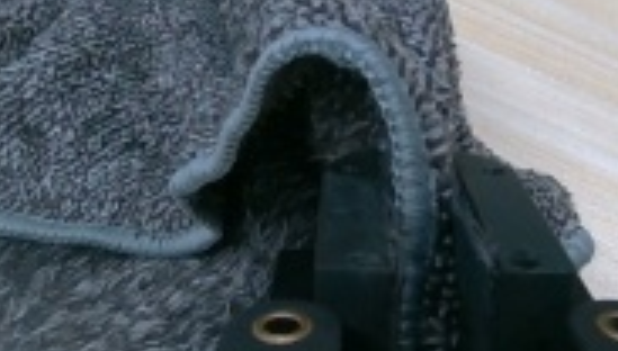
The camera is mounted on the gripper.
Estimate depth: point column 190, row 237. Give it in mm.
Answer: Somewhere near 157 mm.
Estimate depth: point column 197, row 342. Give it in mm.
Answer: Somewhere near 146 mm.
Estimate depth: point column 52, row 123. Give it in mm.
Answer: Somewhere near 175 mm.
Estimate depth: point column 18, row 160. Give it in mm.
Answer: Somewhere near 173 mm.
